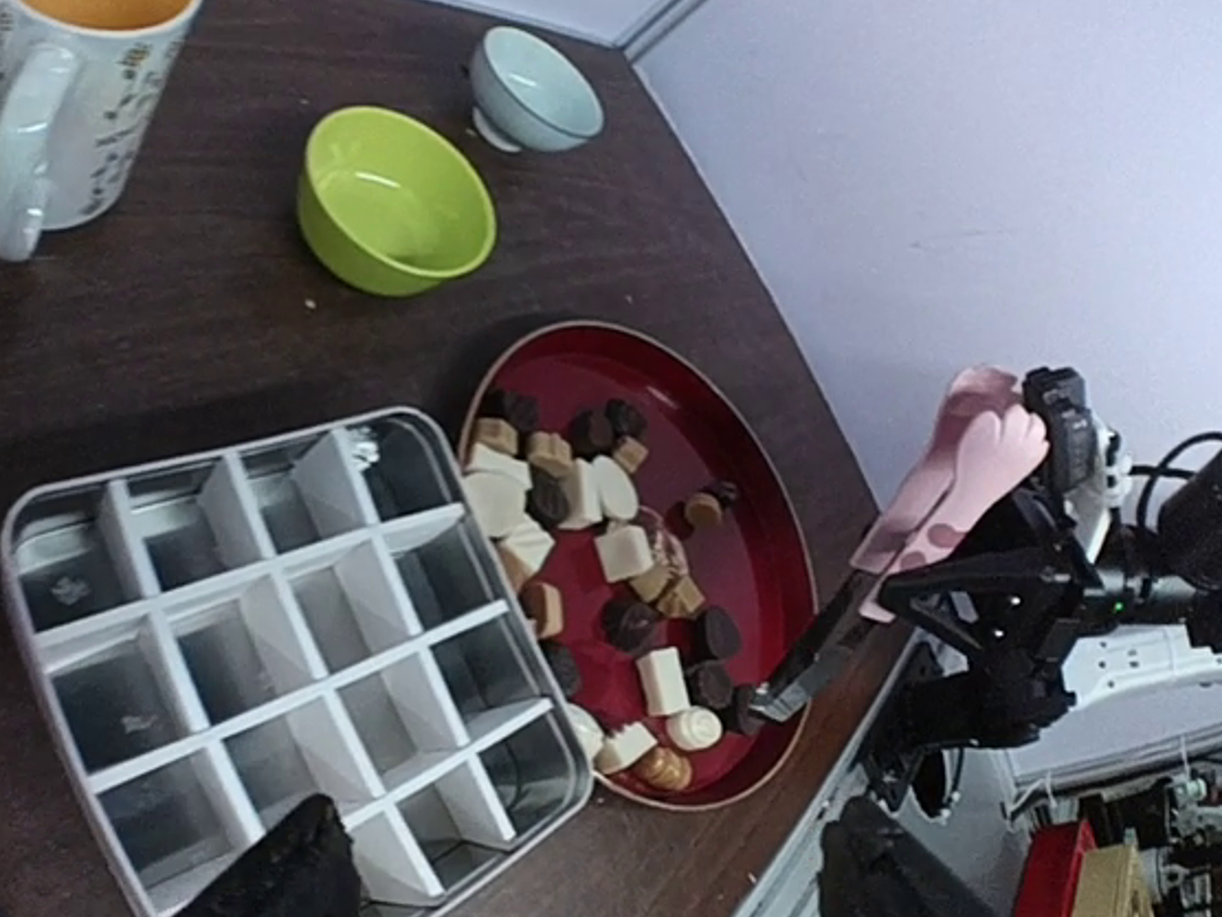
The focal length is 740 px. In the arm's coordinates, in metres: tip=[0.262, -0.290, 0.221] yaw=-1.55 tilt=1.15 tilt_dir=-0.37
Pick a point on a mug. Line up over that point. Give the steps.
Mug: pixel (91, 1)
Spot straight below the gripper: (221, 835)
Offset right in the image: about -0.178 m
Offset up in the image: about 0.278 m
Image right, in the arm's axes = (cos(yaw), sin(yaw)) = (cos(-1.55), sin(-1.55)) = (0.021, -1.000)
Image up, in the arm's axes = (-sin(yaw), cos(yaw)) = (1.000, 0.021)
Move = offset right * image right + offset up * image up = -0.178 * (0.021, -1.000) + 0.278 * (1.000, 0.021) = (0.274, 0.184) m
Goal = tip + move = (0.262, -0.290) + (0.274, 0.184) = (0.536, -0.106) m
Length of the move = sqrt(0.274^2 + 0.184^2) = 0.330 m
Lined up before moving (within 0.02 m)? 0.330 >= 0.02, so no
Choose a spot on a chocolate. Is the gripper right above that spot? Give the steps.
Chocolate: pixel (711, 687)
Spot straight below the gripper: (221, 835)
Offset right in the image: about 0.256 m
Offset up in the image: about 0.108 m
Image right, in the arm's axes = (cos(yaw), sin(yaw)) = (cos(-1.55), sin(-1.55)) = (0.021, -1.000)
Image up, in the arm's axes = (-sin(yaw), cos(yaw)) = (1.000, 0.021)
Move = offset right * image right + offset up * image up = 0.256 * (0.021, -1.000) + 0.108 * (1.000, 0.021) = (0.113, -0.254) m
Goal = tip + move = (0.262, -0.290) + (0.113, -0.254) = (0.375, -0.544) m
Length of the move = sqrt(0.113^2 + (-0.254)^2) = 0.278 m
Lined up (within 0.02 m)? 0.278 >= 0.02, so no
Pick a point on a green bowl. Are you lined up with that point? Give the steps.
Green bowl: pixel (394, 205)
Spot straight below the gripper: (221, 835)
Offset right in the image: about 0.011 m
Offset up in the image: about 0.336 m
Image right, in the arm's axes = (cos(yaw), sin(yaw)) = (cos(-1.55), sin(-1.55)) = (0.021, -1.000)
Image up, in the arm's axes = (-sin(yaw), cos(yaw)) = (1.000, 0.021)
Move = offset right * image right + offset up * image up = 0.011 * (0.021, -1.000) + 0.336 * (1.000, 0.021) = (0.336, -0.004) m
Goal = tip + move = (0.262, -0.290) + (0.336, -0.004) = (0.598, -0.294) m
Length of the move = sqrt(0.336^2 + (-0.004)^2) = 0.336 m
Lined up (within 0.02 m)? 0.336 >= 0.02, so no
